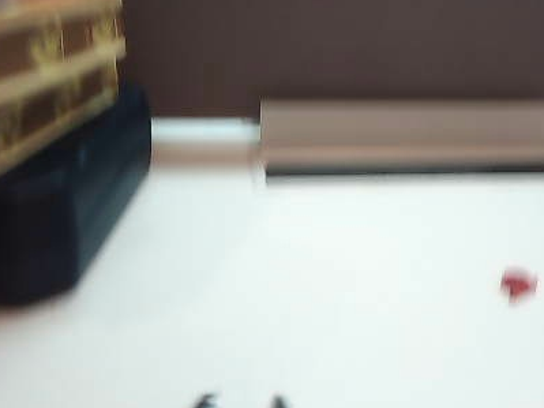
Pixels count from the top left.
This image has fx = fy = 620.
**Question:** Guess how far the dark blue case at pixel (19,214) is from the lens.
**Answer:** The camera is 0.413 m from the dark blue case at pixel (19,214).

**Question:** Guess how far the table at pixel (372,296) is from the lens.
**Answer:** The camera is 0.463 m from the table at pixel (372,296).

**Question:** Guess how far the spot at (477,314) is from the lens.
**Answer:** The camera is 0.445 m from the spot at (477,314).

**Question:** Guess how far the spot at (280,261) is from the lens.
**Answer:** The camera is 0.506 m from the spot at (280,261).

